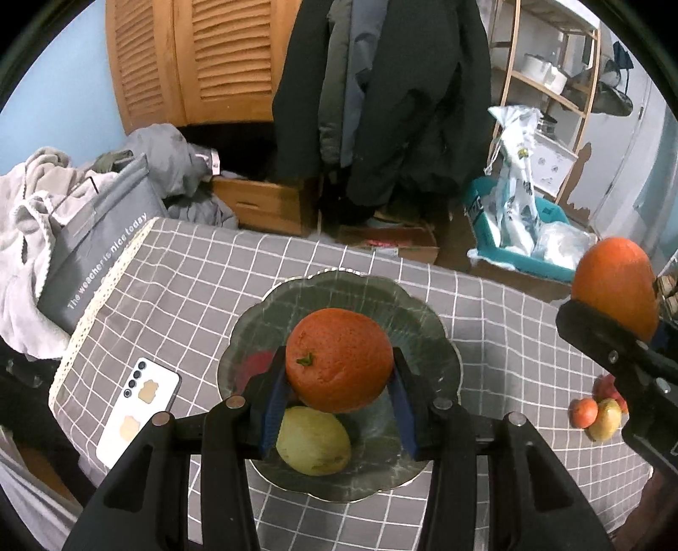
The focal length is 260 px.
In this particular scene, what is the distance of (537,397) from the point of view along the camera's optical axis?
9.87 inches

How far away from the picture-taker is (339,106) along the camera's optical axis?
415 millimetres

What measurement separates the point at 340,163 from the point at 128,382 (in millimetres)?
554

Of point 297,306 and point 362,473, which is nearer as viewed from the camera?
point 362,473

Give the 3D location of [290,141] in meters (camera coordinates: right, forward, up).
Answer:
(-0.103, 0.503, 0.318)

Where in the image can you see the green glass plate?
(441,339)

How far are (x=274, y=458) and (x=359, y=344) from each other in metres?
0.186

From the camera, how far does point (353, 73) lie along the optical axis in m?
0.353

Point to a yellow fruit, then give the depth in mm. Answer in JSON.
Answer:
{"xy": [313, 440], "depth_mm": 182}

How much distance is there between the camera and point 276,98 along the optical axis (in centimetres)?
44.1

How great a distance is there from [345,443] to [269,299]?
17.2 centimetres

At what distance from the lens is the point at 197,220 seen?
0.692 m

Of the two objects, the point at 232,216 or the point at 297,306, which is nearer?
the point at 297,306

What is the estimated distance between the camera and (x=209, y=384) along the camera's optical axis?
0.266 metres

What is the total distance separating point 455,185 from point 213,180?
733mm

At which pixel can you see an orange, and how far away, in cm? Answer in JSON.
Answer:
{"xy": [337, 359], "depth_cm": 8.9}

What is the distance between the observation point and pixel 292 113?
1.492ft

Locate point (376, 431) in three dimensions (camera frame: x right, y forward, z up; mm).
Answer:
(42, 243, -153)

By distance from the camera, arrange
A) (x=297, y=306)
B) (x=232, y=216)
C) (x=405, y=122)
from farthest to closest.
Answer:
(x=232, y=216) > (x=405, y=122) > (x=297, y=306)

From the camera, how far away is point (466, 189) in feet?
1.790
